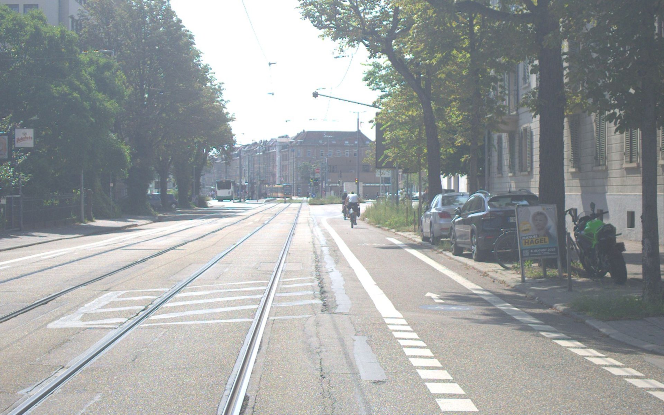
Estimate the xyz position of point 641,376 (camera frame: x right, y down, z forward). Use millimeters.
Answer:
(2751, 1518, 10463)

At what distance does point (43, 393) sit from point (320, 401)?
2149mm

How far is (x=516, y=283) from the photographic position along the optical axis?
20334mm

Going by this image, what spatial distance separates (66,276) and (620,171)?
1841cm

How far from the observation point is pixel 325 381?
31.8 feet

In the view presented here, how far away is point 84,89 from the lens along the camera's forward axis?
53.4m

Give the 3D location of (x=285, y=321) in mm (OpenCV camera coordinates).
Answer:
(-524, 1392, 14010)

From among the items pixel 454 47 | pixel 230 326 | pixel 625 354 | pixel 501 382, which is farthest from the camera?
pixel 454 47

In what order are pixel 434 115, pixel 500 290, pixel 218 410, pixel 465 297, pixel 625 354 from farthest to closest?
1. pixel 434 115
2. pixel 500 290
3. pixel 465 297
4. pixel 625 354
5. pixel 218 410

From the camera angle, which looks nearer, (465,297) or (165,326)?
(165,326)

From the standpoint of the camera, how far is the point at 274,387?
9.28 m

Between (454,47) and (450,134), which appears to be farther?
(450,134)

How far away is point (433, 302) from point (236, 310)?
10.7 feet

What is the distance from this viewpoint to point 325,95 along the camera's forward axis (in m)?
57.9

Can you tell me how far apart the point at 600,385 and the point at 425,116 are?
116ft

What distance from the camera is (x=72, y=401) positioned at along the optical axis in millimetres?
8721

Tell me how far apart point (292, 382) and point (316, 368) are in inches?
27.0

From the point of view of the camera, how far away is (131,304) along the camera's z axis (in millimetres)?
15976

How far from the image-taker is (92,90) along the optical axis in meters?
53.8

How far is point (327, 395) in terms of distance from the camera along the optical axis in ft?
30.0

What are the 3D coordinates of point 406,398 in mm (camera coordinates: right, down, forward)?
(572, 1451, 8868)

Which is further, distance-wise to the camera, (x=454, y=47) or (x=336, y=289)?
(x=454, y=47)

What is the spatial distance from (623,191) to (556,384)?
81.5 ft
